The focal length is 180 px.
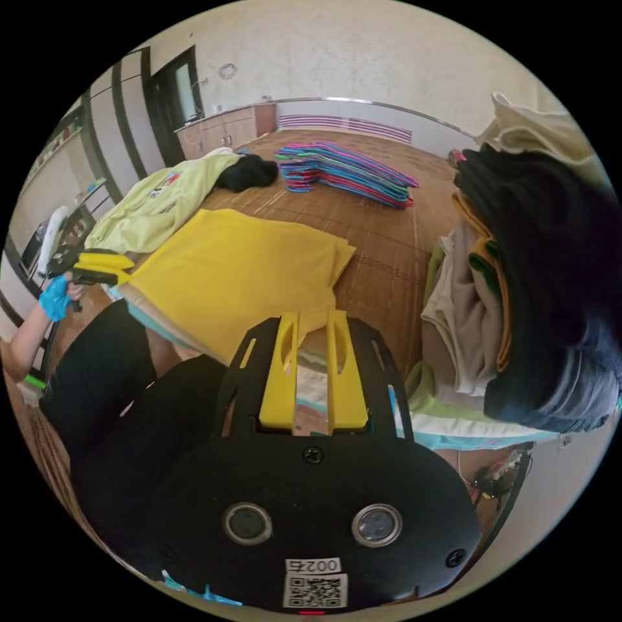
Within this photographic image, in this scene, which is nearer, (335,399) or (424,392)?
(335,399)

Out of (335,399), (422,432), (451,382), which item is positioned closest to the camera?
(335,399)

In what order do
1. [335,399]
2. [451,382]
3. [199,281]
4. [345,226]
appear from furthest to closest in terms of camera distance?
1. [345,226]
2. [199,281]
3. [451,382]
4. [335,399]

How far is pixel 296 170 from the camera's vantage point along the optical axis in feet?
1.474

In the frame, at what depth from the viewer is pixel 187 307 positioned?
0.902 ft

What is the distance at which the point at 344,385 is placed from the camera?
7.2cm

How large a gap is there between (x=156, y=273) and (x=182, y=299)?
13.5 centimetres

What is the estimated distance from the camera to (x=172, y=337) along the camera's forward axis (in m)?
0.276

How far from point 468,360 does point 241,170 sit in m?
0.791

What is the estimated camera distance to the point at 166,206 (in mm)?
433

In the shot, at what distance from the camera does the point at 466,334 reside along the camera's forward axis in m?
0.181

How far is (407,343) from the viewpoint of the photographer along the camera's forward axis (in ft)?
0.927

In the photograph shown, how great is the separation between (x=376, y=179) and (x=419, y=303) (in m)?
0.363

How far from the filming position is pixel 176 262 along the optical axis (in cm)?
32.8

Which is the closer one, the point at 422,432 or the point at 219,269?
the point at 422,432

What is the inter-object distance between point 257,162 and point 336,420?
29.51 inches

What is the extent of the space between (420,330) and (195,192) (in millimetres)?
750

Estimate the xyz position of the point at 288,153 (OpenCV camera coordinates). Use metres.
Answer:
(-0.069, -0.450, 0.387)

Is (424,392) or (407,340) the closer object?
(424,392)

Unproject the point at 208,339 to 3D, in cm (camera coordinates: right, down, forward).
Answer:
(-16.1, 3.9, 25.3)

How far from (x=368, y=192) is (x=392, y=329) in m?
0.468

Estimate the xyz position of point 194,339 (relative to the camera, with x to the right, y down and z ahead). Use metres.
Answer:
(-0.190, 0.039, 0.254)

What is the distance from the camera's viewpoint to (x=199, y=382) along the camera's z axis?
0.806ft
